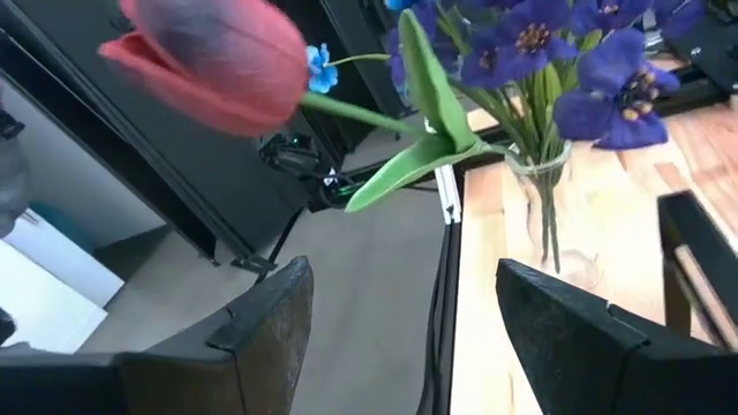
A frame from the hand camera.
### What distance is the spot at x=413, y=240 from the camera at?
From the lens, the spot at x=413, y=240 is about 178 cm away.

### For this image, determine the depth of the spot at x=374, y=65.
The scene depth at the spot at x=374, y=65 is 276 cm.

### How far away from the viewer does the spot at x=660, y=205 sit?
From where the picture was taken, the spot at x=660, y=205 is about 15 cm away.

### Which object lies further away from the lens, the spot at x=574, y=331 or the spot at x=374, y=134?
Between the spot at x=574, y=331 and the spot at x=374, y=134, the more distant from the lens is the spot at x=374, y=134.

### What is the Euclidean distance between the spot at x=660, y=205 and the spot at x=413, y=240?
The estimated distance from the spot at x=413, y=240 to the spot at x=660, y=205 is 163 cm.

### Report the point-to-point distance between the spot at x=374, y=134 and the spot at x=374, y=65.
The direct distance between the spot at x=374, y=134 and the spot at x=374, y=65 works out to 54 cm.

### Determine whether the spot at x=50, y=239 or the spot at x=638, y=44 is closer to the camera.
Out of the spot at x=50, y=239 and the spot at x=638, y=44, closest to the camera is the spot at x=638, y=44.

